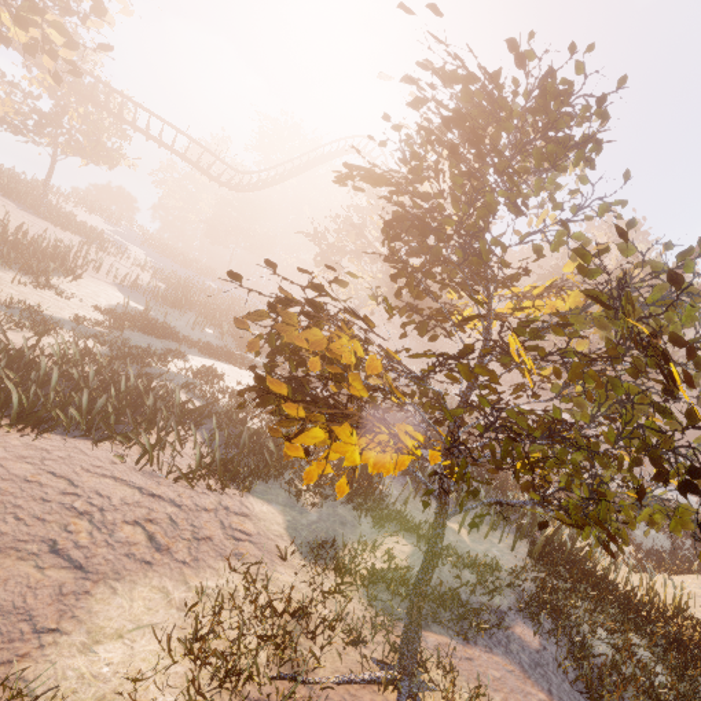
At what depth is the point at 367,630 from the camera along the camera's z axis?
6.76 m

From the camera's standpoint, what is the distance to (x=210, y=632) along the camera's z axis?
5.53 metres

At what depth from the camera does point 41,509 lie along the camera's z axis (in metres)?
6.47

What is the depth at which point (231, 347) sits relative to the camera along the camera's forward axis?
25228 millimetres

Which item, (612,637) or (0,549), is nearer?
(0,549)

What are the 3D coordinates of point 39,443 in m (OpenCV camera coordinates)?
(-5.38, 1.60, 7.96)

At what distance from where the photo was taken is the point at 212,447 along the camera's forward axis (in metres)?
11.0

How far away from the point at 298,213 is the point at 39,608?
6133 cm

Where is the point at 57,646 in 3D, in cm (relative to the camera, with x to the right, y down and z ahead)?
(-306, 310, 481)

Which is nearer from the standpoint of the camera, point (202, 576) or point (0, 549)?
point (0, 549)

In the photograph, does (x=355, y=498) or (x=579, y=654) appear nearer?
(x=579, y=654)

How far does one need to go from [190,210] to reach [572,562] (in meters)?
68.7

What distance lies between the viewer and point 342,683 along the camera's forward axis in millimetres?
5575

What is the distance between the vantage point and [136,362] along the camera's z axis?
14845 mm

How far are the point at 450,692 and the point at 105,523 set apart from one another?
17.8ft

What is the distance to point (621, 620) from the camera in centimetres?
1008

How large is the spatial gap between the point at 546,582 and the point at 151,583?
8435 millimetres

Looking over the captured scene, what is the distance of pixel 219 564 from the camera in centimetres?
704

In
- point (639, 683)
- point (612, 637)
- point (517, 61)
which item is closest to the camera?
point (517, 61)

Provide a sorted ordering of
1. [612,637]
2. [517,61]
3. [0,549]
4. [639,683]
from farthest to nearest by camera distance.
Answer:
1. [612,637]
2. [639,683]
3. [0,549]
4. [517,61]

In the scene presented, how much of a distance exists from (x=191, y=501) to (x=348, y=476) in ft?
15.8

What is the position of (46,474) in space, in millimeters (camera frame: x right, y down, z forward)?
(-4746, 1939, 7170)

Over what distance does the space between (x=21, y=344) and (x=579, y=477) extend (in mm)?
14402
